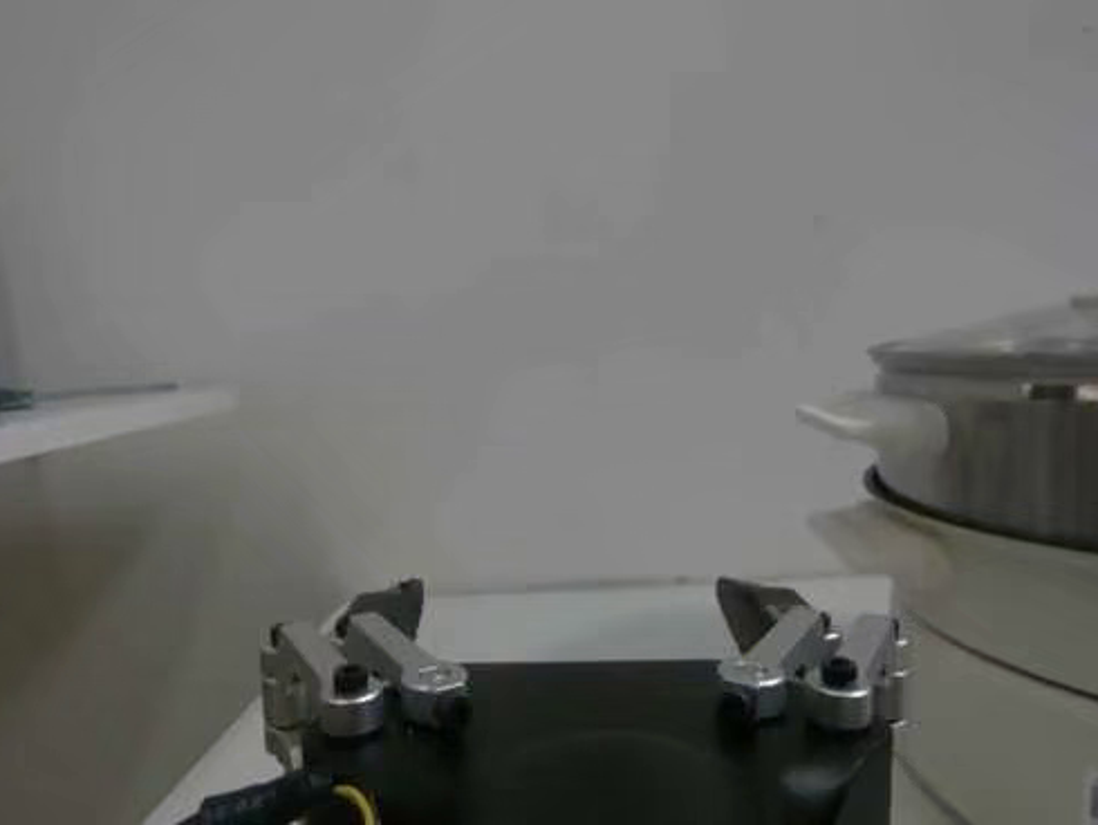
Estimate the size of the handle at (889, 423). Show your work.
Physical span ≈ 6.9 cm
Endpoints: (802, 406), (947, 435)
Span in the image = √((947 - 802)² + (435 - 406)²) = 148 px
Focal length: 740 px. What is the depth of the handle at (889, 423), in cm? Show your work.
Distance = focal length × physical span / span in the image = 740 × 6.9 / 148 = 34.5 cm
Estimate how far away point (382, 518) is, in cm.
68.8
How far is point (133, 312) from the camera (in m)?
0.682
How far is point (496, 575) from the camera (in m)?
0.688
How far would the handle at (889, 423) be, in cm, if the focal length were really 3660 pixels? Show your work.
Distance = focal length × physical span / span in the image = 3660 × 6.9 / 148 = 170.6 cm
